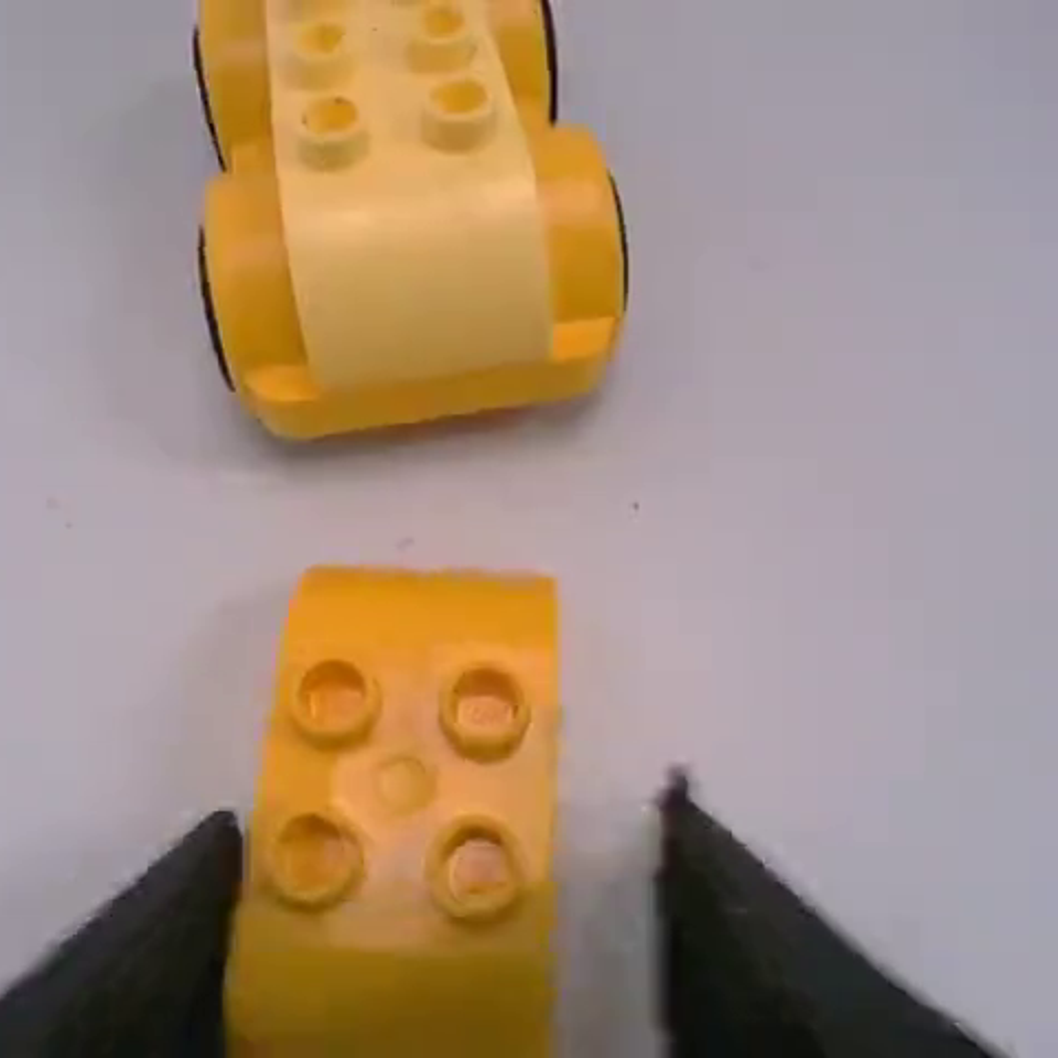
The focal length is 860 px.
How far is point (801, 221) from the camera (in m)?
0.15
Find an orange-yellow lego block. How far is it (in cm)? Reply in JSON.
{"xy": [393, 920], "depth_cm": 8.1}
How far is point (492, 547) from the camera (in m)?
0.13
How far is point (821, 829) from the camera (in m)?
0.11
